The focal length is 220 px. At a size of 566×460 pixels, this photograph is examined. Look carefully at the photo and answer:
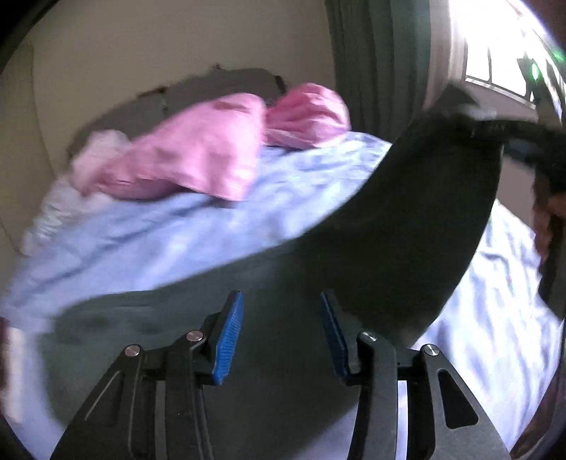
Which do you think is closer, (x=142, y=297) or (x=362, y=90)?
(x=142, y=297)

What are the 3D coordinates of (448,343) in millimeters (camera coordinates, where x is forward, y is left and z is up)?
(181, -201, -123)

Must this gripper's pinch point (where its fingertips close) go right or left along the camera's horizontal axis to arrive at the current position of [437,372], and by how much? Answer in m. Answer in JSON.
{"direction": "right", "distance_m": 0.055}

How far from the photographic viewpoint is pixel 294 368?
0.519 ft

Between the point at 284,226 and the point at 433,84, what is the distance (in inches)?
52.07

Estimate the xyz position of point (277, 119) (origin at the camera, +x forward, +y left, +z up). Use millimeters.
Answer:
(606, 7, 379)

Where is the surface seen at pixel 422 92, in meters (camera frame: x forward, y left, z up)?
(0.903, -0.889, 0.927)

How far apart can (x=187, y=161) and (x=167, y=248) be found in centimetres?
19.9

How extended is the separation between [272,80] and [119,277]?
1.78 meters

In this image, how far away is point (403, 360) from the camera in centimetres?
6.3

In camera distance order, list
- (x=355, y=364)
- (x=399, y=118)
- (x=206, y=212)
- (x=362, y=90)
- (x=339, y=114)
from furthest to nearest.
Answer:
(x=362, y=90) > (x=399, y=118) > (x=339, y=114) > (x=206, y=212) > (x=355, y=364)

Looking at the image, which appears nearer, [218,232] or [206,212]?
[218,232]

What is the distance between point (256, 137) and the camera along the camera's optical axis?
50.3 cm

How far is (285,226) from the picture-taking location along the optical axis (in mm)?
356

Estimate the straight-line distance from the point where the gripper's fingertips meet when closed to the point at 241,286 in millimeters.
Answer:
120

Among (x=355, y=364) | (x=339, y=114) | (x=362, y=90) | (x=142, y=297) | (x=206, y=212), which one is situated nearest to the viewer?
(x=355, y=364)

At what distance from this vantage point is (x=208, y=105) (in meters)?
0.56

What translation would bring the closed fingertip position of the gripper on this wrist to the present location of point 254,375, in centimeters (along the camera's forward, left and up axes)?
(2.7, 2.1, -7.9)

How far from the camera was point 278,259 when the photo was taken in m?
0.27

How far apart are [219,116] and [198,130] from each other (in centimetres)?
8.2

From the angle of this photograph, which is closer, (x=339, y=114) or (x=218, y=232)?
(x=218, y=232)

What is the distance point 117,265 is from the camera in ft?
1.01

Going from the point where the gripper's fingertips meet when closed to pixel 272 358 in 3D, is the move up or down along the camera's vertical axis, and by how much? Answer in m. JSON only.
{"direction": "down", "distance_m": 0.066}

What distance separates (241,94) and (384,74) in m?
1.28

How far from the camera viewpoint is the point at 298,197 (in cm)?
40.9

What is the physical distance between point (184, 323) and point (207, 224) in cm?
20.6

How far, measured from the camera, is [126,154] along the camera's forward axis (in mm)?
456
